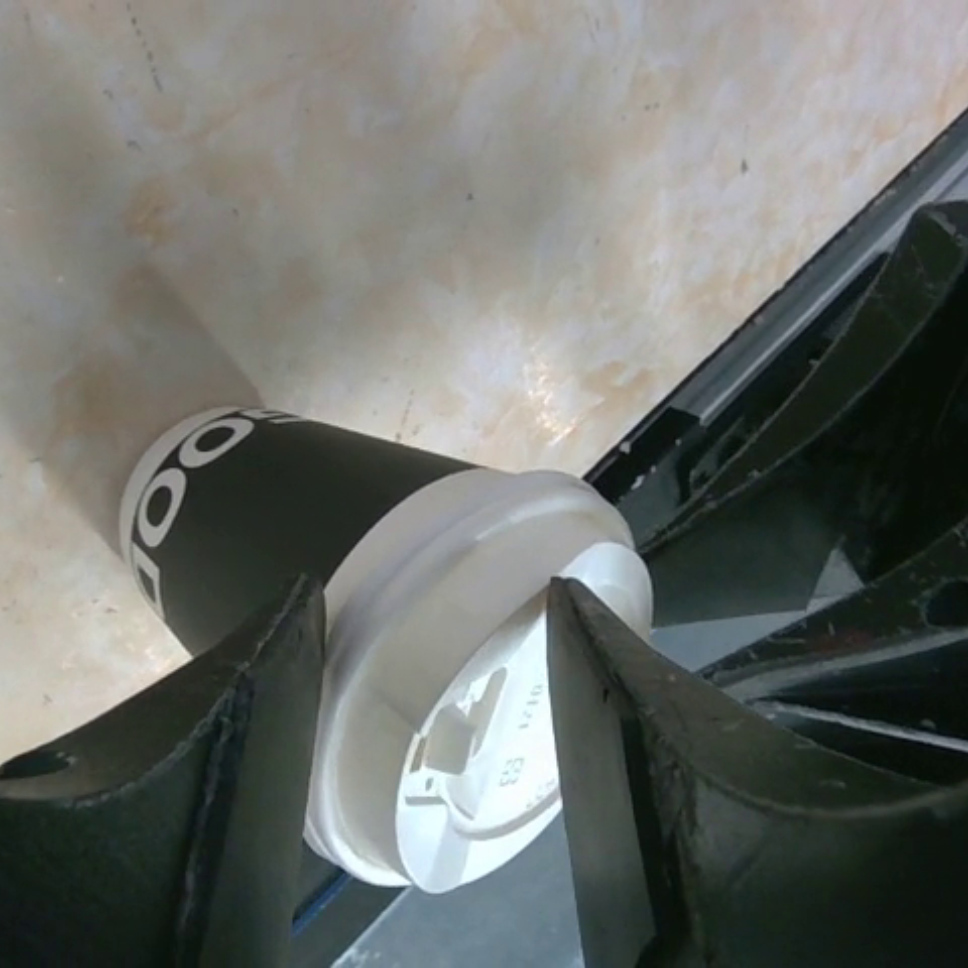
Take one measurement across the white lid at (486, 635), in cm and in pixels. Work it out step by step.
Actual size ≈ 8.2 cm
Edge pixels: (465, 882), (500, 474)
Size in pixels = √((500 − 465)² + (882 − 474)²) = 409 px
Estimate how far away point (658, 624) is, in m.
0.219
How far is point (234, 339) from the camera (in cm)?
23.4
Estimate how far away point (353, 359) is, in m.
0.267
